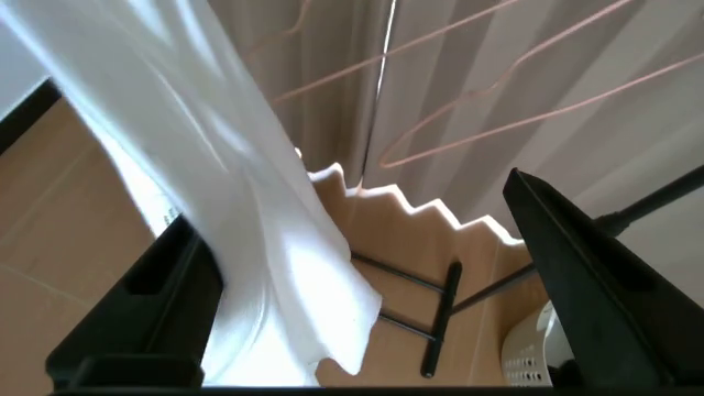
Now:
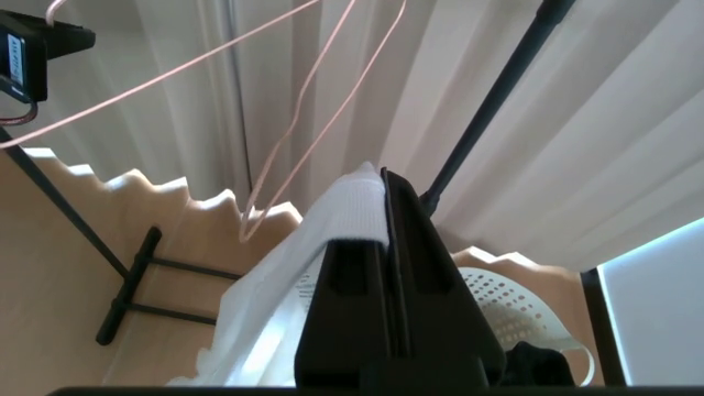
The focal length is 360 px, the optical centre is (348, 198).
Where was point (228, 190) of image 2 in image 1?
[337, 164]
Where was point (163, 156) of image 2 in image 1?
[286, 123]
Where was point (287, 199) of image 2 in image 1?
[394, 182]
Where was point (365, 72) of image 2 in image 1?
[526, 58]
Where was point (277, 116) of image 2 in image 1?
[411, 96]
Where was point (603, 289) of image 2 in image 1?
out of view
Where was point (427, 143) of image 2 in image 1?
[574, 144]
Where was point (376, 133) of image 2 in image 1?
[518, 127]
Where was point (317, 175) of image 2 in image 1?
[437, 161]
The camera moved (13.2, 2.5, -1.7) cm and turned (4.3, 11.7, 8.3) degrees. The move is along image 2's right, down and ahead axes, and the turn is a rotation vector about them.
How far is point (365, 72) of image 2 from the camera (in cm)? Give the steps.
In image 1: (526, 58)
Lens distortion: small
With the camera's turn undone = (526, 58) rotated by (-4.3, -11.7, -8.3) degrees = (421, 80)
Disparity in x = 421 - 365 = 56 px
Pixels from centre = 421 - 348 = 73 px
Depth = (focal length * move right - pixels from centre * move ahead) / disparity = (360 * 13.2 - 73 * (-1.7)) / 56 = (4752 - (-124.1)) / 56 = 4876.1 / 56 = 87.1 cm
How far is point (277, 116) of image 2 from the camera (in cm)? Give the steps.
In image 1: (411, 96)
Lens distortion: small
With the camera's turn undone = (411, 96) rotated by (-4.3, -11.7, -8.3) degrees = (324, 123)
Disparity in x = 324 - 277 = 47 px
Pixels from centre = 324 - 348 = -24 px
Depth = (focal length * move right - pixels from centre * move ahead) / disparity = (360 * 13.2 - (-24) * (-1.7)) / 47 = (4752 - 40.8) / 47 = 4711.2 / 47 = 100.2 cm
